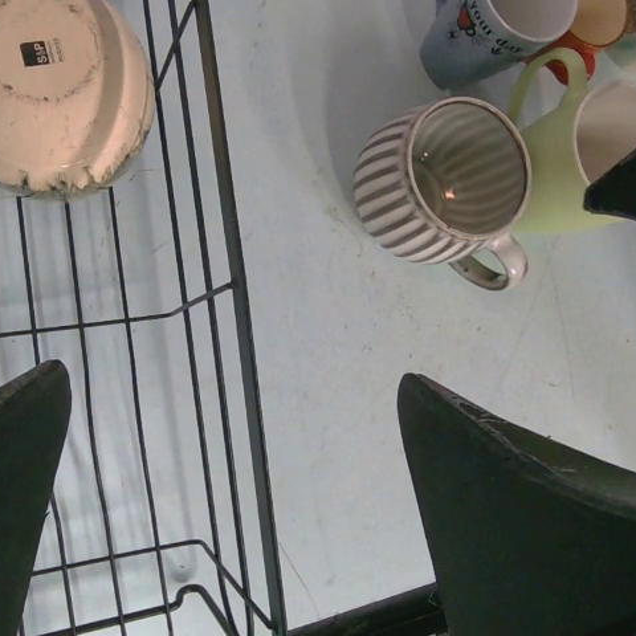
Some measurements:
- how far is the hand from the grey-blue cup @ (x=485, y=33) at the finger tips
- 317 mm.
